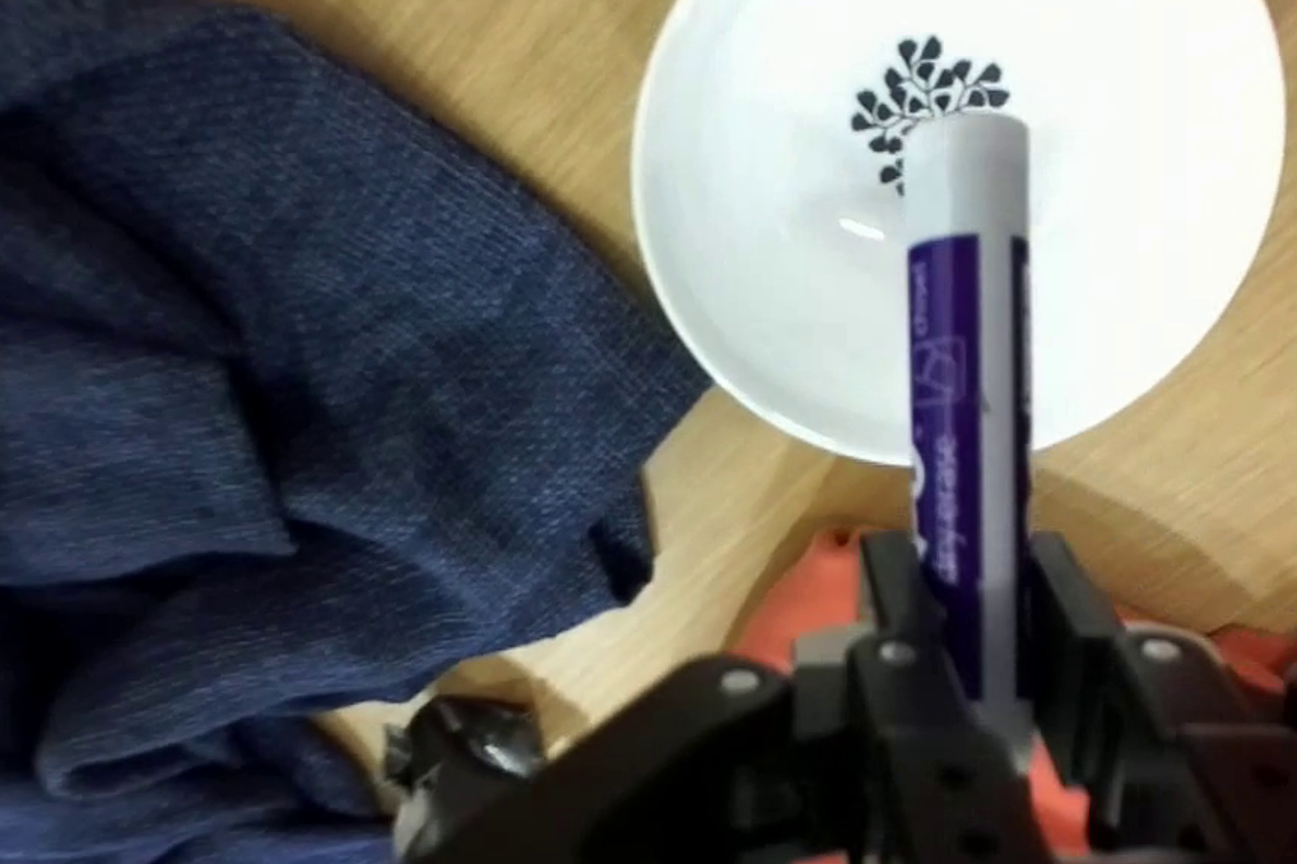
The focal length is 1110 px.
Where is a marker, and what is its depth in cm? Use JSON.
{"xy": [955, 344], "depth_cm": 15.1}
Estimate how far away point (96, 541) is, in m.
0.34
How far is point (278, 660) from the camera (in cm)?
36.3
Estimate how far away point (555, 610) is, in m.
0.40
